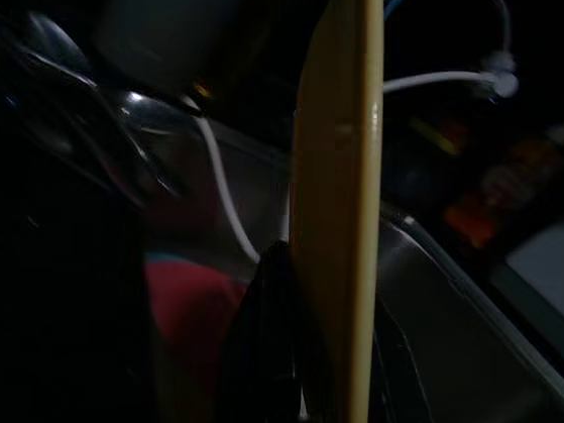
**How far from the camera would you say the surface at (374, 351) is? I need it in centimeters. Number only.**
7.1

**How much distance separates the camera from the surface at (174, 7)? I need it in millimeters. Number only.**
384

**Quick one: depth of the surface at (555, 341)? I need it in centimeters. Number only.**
56.8

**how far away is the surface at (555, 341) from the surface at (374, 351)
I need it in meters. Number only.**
0.631

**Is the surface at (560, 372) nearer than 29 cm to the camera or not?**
No

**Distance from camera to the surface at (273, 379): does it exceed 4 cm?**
Yes

